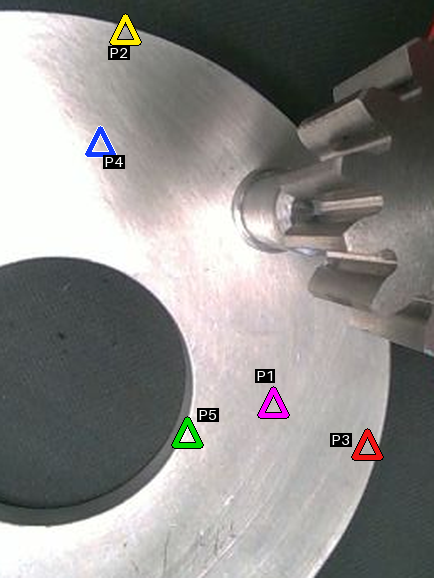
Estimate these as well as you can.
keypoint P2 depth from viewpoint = 117 mm
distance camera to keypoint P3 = 138 mm
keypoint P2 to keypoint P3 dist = 96 mm
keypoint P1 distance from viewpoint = 132 mm
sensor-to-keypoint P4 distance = 119 mm
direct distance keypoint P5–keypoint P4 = 57 mm
